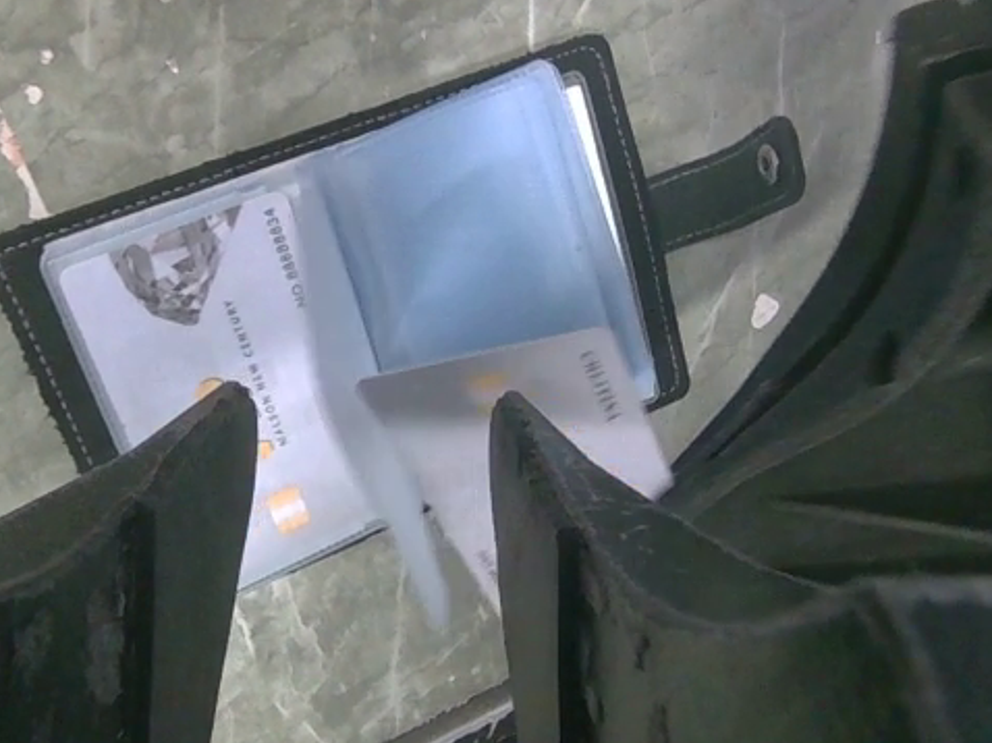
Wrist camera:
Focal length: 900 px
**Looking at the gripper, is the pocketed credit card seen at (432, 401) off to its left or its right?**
Right, no doubt.

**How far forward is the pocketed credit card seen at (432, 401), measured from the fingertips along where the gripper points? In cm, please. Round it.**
About 2cm along the axis.

